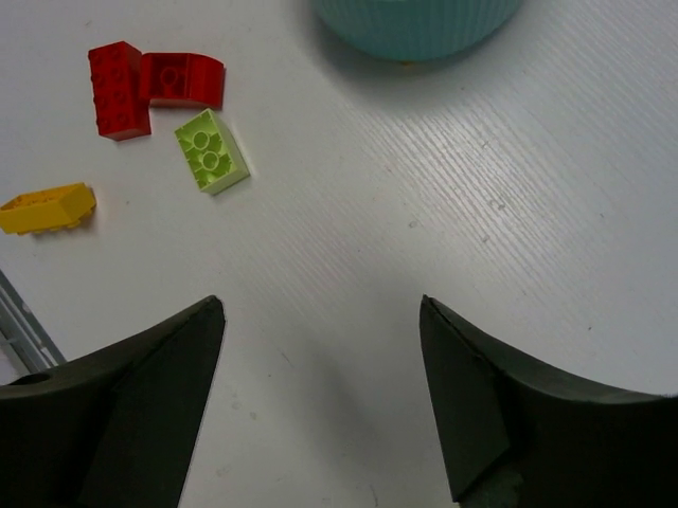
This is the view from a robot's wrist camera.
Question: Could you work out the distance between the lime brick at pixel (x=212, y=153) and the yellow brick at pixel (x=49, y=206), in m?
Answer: 0.131 metres.

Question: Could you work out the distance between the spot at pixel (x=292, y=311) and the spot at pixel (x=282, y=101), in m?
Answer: 0.148 metres.

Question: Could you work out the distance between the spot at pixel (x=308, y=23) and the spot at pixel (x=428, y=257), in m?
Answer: 0.180 metres.

